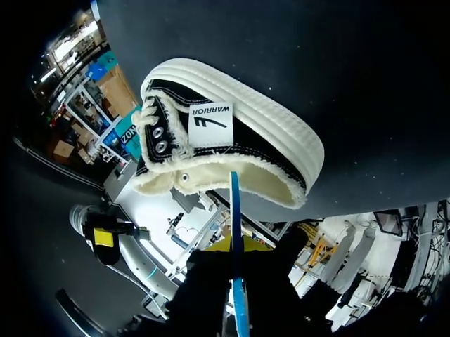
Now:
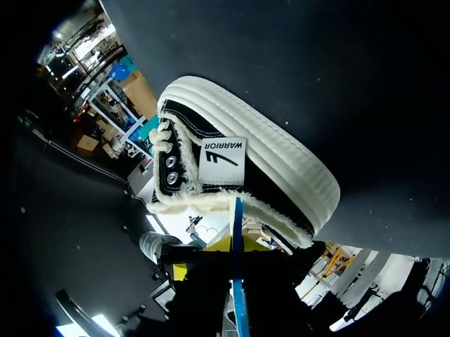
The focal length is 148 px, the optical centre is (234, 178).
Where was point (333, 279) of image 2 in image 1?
[320, 268]
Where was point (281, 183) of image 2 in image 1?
[270, 138]
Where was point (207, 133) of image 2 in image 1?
[194, 101]
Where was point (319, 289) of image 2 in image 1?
[307, 280]
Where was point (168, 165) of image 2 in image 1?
[155, 135]
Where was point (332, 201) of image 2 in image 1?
[318, 155]
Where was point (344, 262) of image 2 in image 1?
[328, 252]
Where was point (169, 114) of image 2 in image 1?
[154, 91]
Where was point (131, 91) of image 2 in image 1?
[107, 89]
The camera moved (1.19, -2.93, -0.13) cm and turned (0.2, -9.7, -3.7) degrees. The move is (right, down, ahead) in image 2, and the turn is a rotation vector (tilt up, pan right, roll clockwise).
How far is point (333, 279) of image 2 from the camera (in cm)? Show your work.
Same point in image 1: (320, 268)
Lens distortion: too large to triangulate
Estimated depth ≈ 208.6 cm
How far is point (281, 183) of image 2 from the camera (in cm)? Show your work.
Same point in image 1: (270, 138)
Lens distortion: small
With the camera's turn undone = (270, 138) rotated by (-0.2, 9.7, 3.7) degrees = (301, 140)
Parallax in y = 140 − 183 = -43 px
Pixels from centre = 140 − 178 = -38 px
Depth = (focal length × move down − pixels from centre × move ahead) ÷ parallax = (148 × (-2.93) − (-38) × (-0.13)) ÷ (-43) = (-433.64 − 4.94) ÷ (-43) = -438.58 ÷ (-43) = 10.2 cm
